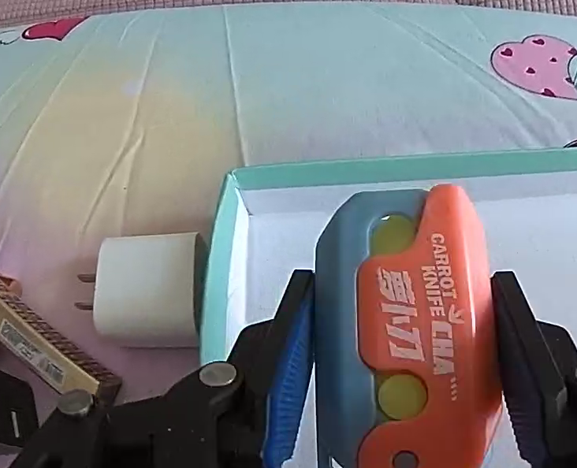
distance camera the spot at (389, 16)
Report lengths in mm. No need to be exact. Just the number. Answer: 274
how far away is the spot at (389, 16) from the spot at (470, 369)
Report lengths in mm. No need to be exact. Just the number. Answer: 247
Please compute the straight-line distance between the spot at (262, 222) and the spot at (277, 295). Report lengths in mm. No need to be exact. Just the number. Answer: 33
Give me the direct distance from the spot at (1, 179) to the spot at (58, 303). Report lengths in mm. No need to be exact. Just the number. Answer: 86
